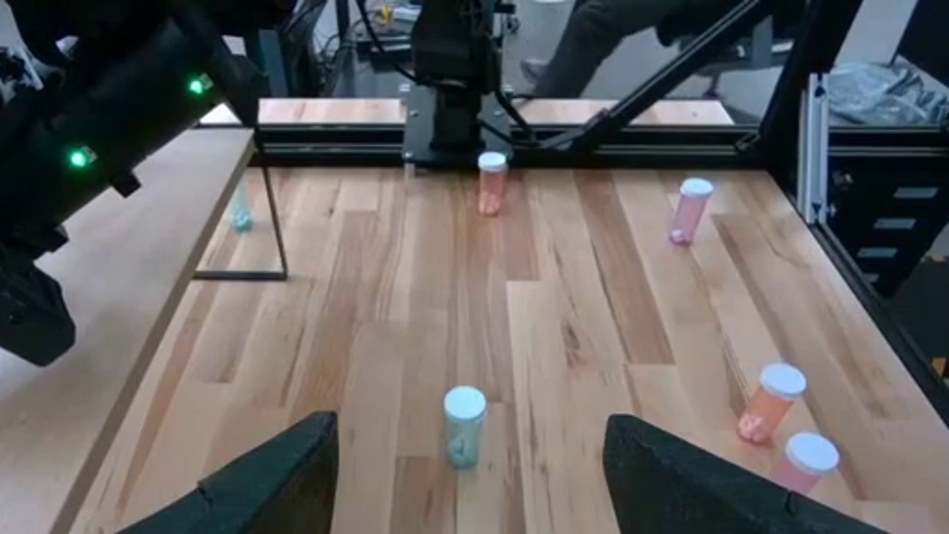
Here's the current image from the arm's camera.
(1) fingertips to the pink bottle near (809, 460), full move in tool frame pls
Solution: right: 209 mm / down: 128 mm / forward: 204 mm
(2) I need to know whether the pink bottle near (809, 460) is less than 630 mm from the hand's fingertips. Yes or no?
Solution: yes
